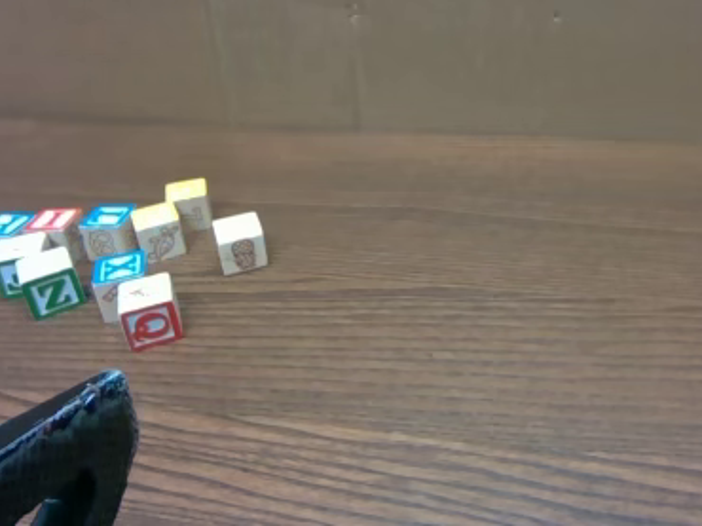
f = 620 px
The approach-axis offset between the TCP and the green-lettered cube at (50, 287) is 25.1 cm.
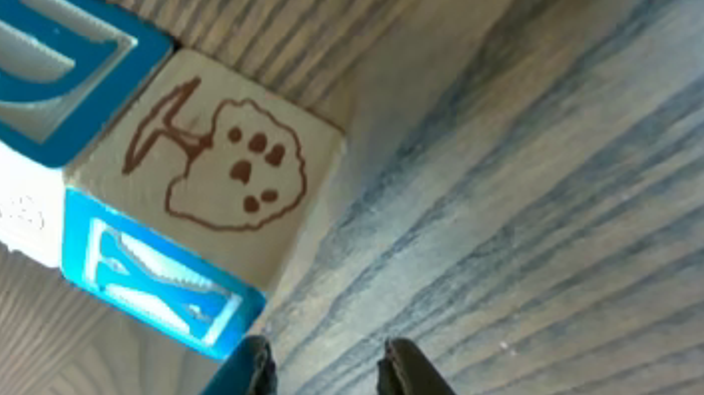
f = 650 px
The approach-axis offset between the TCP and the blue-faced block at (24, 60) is 1.4 cm.
